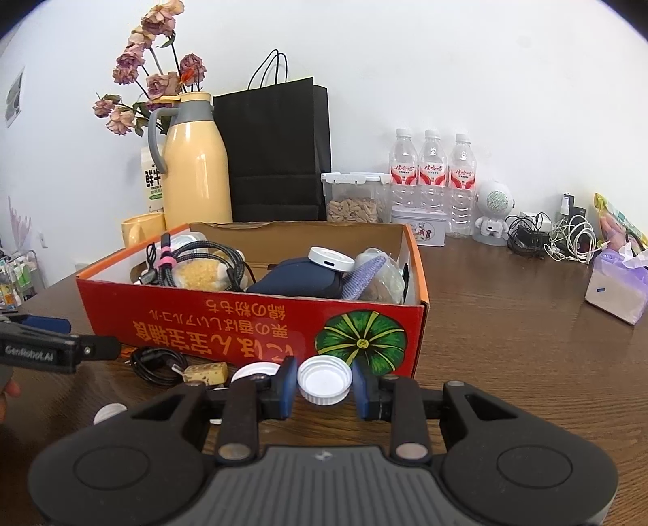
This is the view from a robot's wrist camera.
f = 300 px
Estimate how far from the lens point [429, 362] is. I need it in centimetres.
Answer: 23.5cm
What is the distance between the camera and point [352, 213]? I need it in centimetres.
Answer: 55.2cm
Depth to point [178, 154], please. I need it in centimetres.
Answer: 46.2cm
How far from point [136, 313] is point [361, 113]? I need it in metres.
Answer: 0.603m
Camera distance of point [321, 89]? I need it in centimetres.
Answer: 53.5cm
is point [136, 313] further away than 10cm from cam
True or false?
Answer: true
